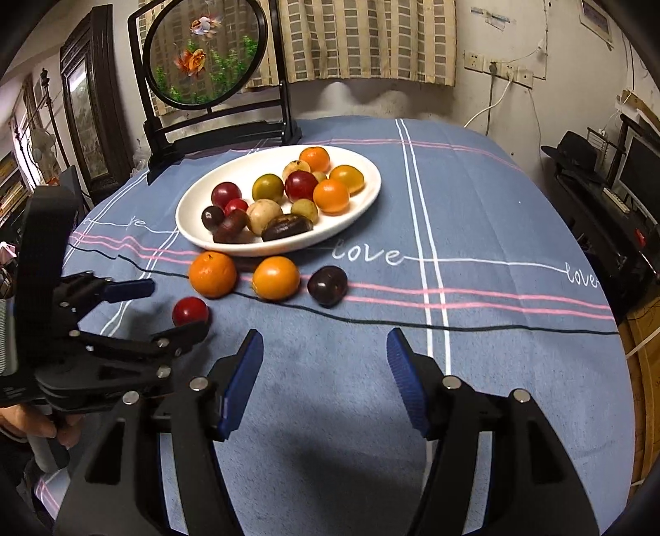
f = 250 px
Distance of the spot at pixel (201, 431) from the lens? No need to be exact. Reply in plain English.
Estimated at 2 inches.
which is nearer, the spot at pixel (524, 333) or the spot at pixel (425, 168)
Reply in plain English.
It's the spot at pixel (524, 333).
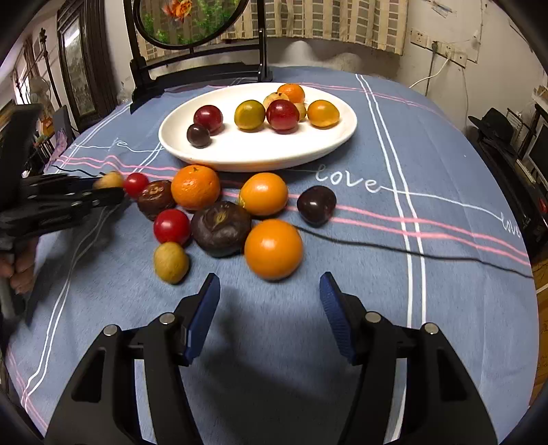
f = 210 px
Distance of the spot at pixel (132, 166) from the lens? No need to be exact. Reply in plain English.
Estimated at 9 inches.
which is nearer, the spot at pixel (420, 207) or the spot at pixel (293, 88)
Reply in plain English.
It's the spot at pixel (420, 207).
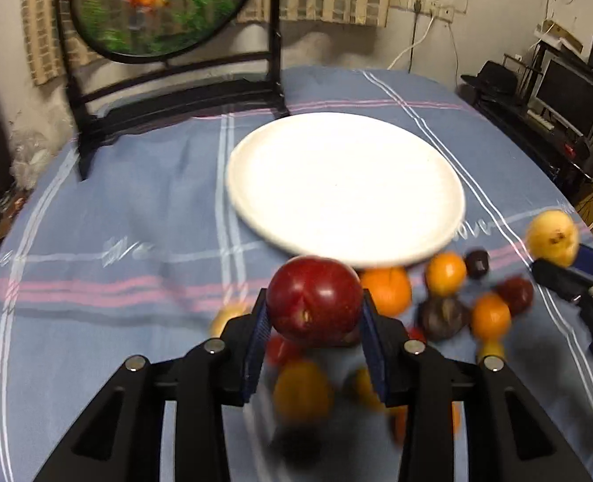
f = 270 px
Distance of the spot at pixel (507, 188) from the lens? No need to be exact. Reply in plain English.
Estimated at 12 inches.
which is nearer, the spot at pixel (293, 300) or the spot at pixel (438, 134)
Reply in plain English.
It's the spot at pixel (293, 300).
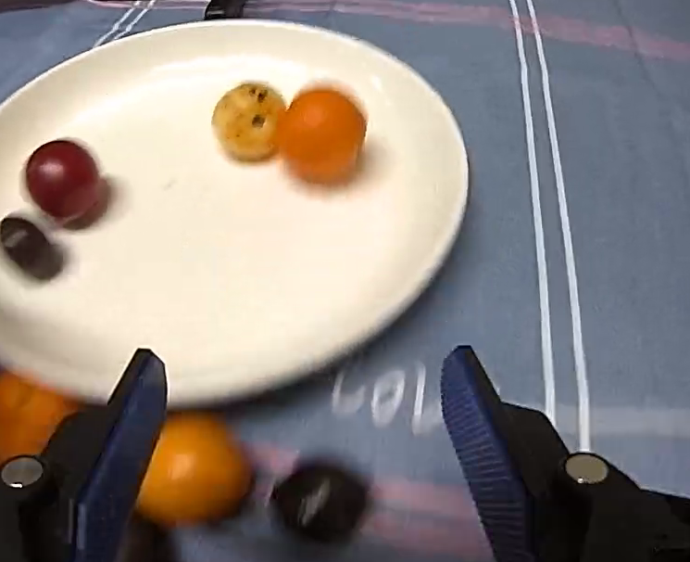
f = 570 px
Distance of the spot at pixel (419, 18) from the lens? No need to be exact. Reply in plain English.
Estimated at 14 inches.
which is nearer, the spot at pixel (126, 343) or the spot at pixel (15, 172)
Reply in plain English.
It's the spot at pixel (126, 343).
